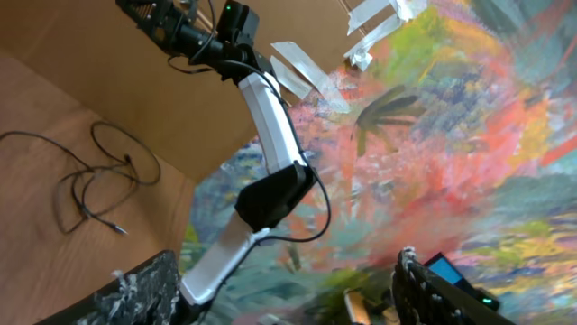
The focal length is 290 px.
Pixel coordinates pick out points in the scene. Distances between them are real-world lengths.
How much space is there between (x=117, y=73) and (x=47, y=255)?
50.9 cm

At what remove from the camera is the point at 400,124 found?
3.466 feet

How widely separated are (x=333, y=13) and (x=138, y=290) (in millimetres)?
888

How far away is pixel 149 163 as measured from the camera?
3.056ft

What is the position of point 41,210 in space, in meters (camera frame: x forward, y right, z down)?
(0.589, -0.504, 0.097)

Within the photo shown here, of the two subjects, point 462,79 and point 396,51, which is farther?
point 462,79

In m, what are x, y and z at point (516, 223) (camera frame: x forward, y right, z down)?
(1.447, 1.132, 0.302)

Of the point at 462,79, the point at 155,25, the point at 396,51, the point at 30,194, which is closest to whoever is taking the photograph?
the point at 155,25

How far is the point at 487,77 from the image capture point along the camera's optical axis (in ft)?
3.25

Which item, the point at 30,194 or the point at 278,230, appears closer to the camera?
the point at 30,194

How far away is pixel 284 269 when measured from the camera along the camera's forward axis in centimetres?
140.7

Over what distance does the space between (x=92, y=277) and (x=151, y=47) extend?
58.9 cm

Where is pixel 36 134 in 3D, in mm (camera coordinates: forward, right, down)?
(684, -597, -66)

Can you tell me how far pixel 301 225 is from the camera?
1254 mm

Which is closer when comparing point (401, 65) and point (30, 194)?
point (30, 194)

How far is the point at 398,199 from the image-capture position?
1.26m

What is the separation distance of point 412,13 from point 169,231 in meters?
0.94

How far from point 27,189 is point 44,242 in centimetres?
12.3

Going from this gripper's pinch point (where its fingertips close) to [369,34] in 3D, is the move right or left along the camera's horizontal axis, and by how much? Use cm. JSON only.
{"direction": "right", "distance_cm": 23.8}

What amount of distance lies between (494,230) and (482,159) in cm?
51.3

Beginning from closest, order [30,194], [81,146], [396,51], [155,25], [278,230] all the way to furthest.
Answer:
[155,25], [30,194], [81,146], [396,51], [278,230]

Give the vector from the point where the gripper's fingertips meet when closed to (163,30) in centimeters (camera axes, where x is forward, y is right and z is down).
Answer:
(40.2, -21.4, -26.0)

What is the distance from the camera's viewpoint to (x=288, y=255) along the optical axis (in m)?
1.36

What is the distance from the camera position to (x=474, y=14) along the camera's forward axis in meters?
0.87

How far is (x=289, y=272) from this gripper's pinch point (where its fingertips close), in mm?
1420

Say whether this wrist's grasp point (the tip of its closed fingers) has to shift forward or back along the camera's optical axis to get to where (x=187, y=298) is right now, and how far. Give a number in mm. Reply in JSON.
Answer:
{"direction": "forward", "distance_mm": 411}

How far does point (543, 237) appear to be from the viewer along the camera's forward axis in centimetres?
155.4
